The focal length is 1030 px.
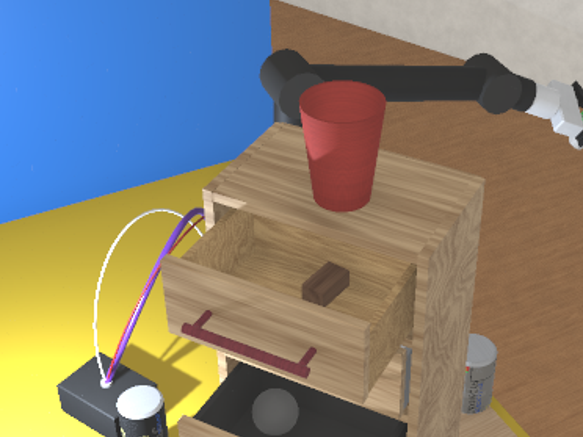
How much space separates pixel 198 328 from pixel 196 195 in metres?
1.119

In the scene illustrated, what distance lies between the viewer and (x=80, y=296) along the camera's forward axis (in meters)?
1.872

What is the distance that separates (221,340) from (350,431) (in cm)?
33.7

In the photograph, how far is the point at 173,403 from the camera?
1655mm

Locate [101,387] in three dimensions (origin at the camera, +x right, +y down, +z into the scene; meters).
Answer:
(-0.291, 0.259, 1.605)

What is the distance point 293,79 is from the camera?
4.474 feet

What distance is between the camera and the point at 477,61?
1586 mm

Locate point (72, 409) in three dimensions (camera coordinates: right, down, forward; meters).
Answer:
(-0.337, 0.295, 1.621)

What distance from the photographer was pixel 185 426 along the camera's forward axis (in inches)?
45.93

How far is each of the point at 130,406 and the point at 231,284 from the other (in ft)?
1.800

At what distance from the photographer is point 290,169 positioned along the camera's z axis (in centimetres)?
113.8

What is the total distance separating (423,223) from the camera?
1.053 m

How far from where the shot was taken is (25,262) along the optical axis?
6.421ft
